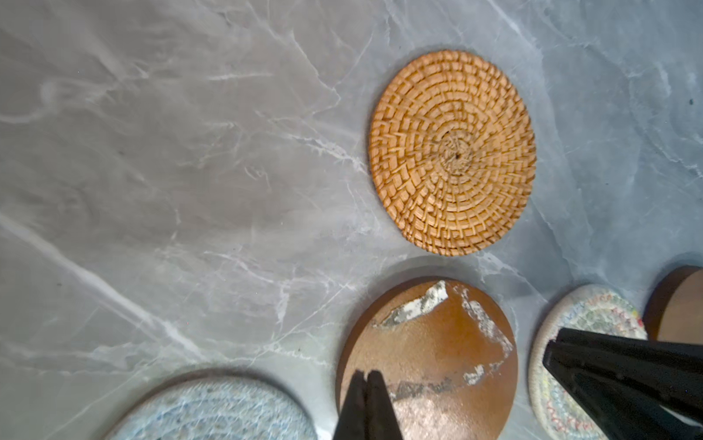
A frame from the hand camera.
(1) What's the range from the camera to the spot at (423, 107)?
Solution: 0.158 m
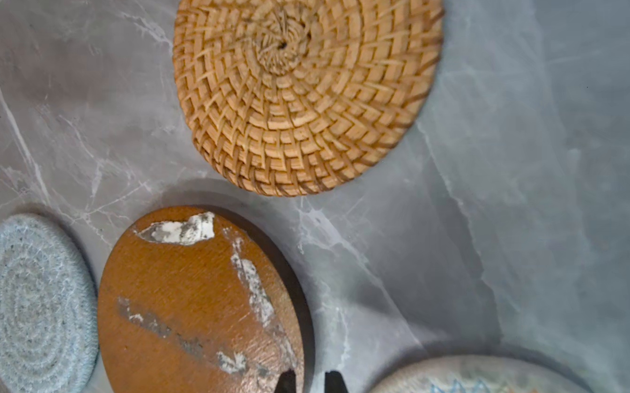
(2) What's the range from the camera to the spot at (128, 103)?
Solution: 0.156 m
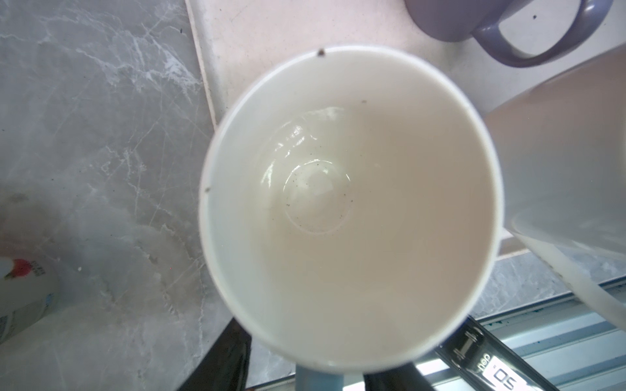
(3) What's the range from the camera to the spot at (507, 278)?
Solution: 0.172 m
